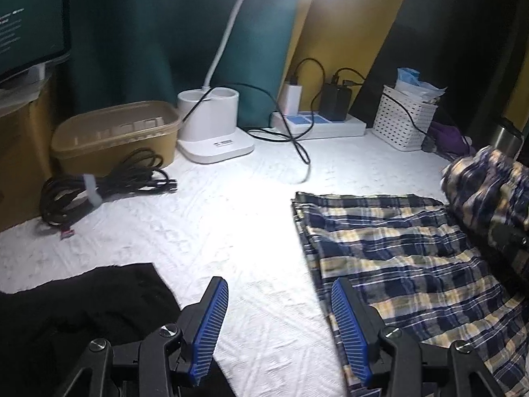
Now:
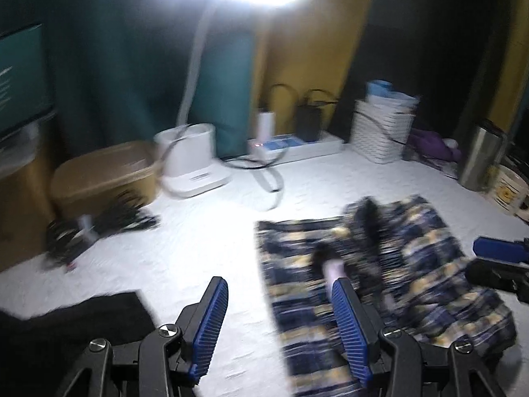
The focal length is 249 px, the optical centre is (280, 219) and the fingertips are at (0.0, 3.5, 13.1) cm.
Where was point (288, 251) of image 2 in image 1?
[331, 226]
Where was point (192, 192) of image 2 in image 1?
[214, 158]
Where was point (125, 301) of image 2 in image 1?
[137, 274]
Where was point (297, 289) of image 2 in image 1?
[352, 263]
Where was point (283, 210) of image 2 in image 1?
[314, 185]
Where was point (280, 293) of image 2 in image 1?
[330, 268]
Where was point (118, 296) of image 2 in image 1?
[128, 268]
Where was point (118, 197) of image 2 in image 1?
[131, 155]
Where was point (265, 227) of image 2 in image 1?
[305, 200]
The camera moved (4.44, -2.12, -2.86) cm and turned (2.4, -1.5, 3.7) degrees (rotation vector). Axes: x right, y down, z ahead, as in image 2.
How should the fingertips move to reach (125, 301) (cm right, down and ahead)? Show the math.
Same point in image 1: (137, 274)
Lens distortion: too large to triangulate
Depth ≈ 18.8 cm
Right of the camera ≈ -14.2 cm
Down from the camera ≈ 7.5 cm
From the fingertips = (right, down, depth) − fingertips = (-14.2, 7.5, 18.8) − (0.0, 3.5, 13.1) = (-14.2, 4.0, 5.7) cm
Would the fingertips close on that exact spot? no
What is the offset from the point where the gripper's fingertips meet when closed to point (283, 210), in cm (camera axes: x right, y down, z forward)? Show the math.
Same point in image 1: (314, 185)
Lens distortion: small
With the camera's turn undone = (314, 185) rotated by (-2.4, 1.5, -3.7) degrees = (319, 193)
Parallax in x = 319 − 283 = 36 px
Pixels from centre = 319 − 280 = 39 px
Depth = (focal length × move right − pixels from centre × move ahead) / parallax = (249 × 4.44 − 39 × (-2.86)) / 36 = (1105.56 − (-111.54)) / 36 = 1217.1 / 36 = 33.8 cm
Right of the camera = (x − centre x) × depth / focal length = (283 − 280) × 33.8 / 249 = 0.4 cm
Down from the camera = (y − centre y) × depth / focal length = (210 − 219) × 33.8 / 249 = -1.2 cm
From the fingertips = (right, down, depth) − fingertips = (0.4, -1.2, 33.8) − (0.0, 3.5, 13.1) = (0.4, -4.7, 20.7) cm
Would the fingertips close on that exact spot? no
